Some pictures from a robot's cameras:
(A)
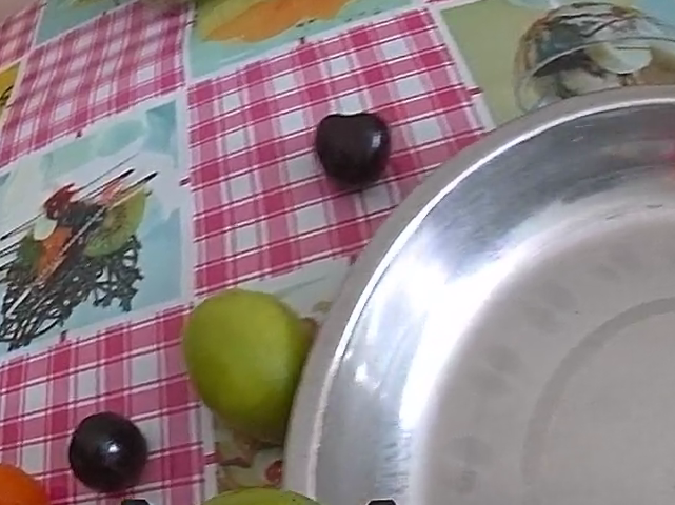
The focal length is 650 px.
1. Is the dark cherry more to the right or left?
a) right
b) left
b)
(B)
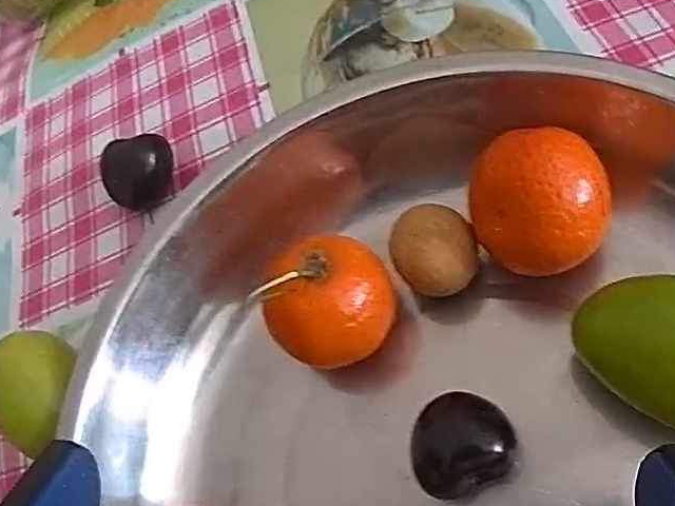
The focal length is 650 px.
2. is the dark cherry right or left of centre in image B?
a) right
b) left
a)
